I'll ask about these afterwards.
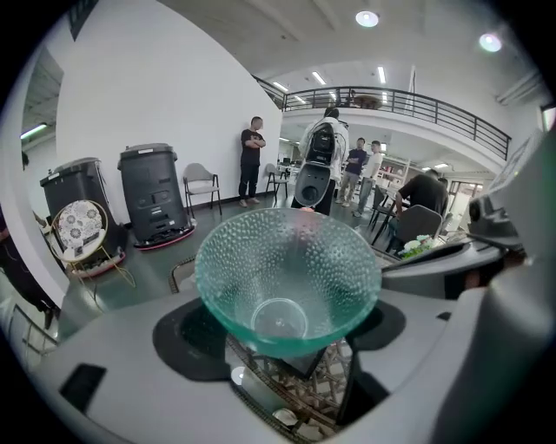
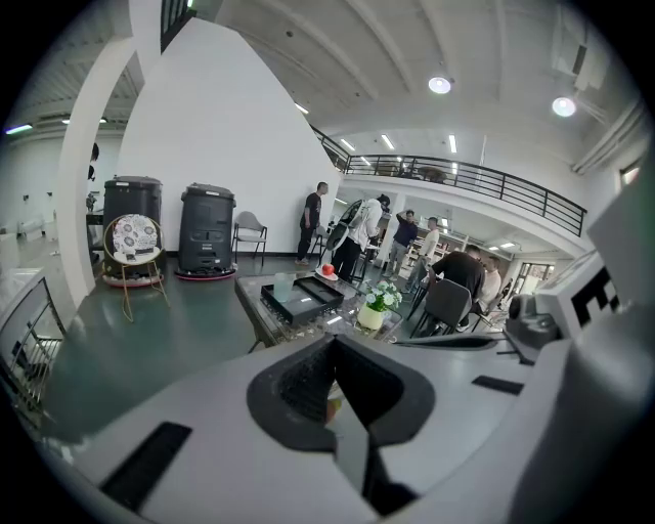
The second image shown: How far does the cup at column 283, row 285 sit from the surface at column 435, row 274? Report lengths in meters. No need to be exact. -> Approximately 1.7 m
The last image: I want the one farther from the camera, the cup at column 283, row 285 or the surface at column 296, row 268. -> The surface at column 296, row 268
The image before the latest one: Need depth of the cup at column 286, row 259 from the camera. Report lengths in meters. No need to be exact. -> Approximately 0.1 m
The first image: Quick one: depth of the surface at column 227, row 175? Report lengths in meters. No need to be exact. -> Approximately 2.3 m
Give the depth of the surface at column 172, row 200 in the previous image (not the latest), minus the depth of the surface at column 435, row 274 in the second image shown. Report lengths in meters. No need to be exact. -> -0.4 m
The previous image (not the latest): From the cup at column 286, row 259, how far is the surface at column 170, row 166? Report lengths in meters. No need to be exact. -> Approximately 1.5 m
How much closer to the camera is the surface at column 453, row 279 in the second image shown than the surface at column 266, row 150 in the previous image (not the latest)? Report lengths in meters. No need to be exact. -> 1.4 m
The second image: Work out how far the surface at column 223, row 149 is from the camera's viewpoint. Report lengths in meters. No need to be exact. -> Approximately 1.7 m
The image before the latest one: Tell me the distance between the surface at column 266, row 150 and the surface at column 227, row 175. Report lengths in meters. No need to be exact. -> Approximately 1.1 m
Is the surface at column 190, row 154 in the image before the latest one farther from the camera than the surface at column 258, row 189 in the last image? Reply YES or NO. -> NO
